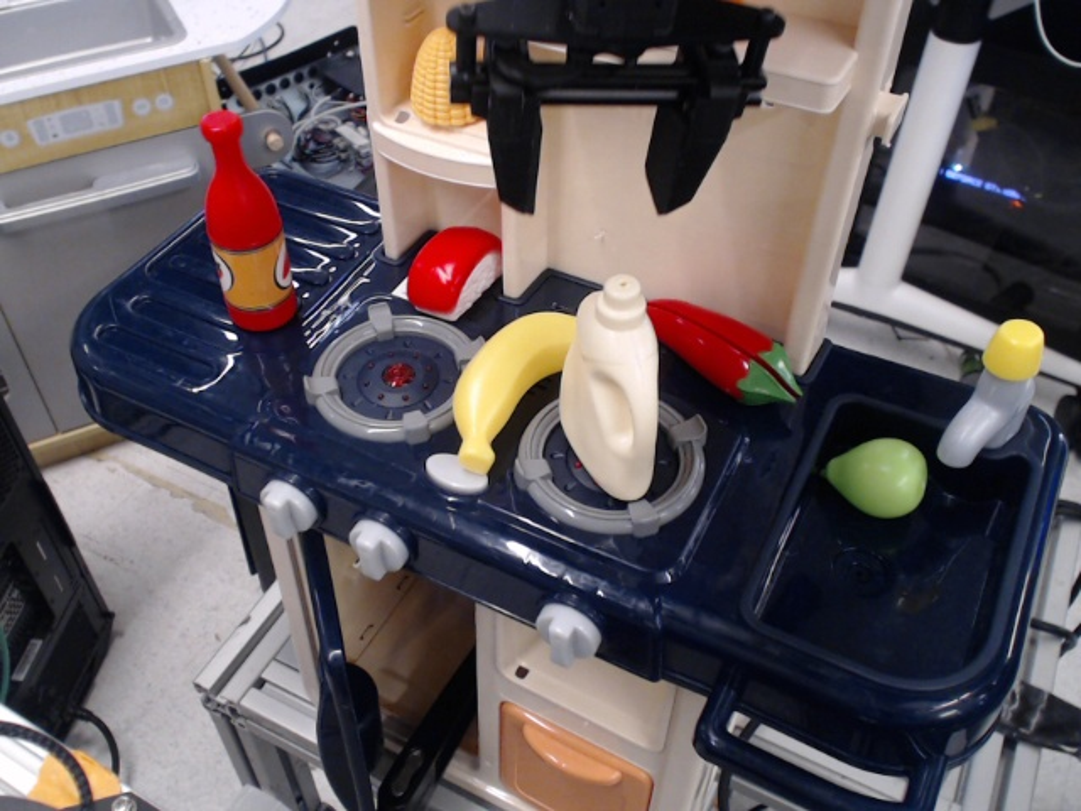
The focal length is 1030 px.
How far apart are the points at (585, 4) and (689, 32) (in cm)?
3.5
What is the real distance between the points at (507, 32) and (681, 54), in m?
0.064
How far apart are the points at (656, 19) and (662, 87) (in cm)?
2.9
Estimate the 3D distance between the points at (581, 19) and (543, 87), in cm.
2.8
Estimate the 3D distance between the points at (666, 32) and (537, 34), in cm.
3.8
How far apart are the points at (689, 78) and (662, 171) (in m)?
0.040
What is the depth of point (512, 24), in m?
0.302
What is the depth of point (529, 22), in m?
0.303
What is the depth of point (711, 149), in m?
0.335
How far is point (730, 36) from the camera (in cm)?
31.0
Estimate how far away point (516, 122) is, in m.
0.317
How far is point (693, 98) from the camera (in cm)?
32.1
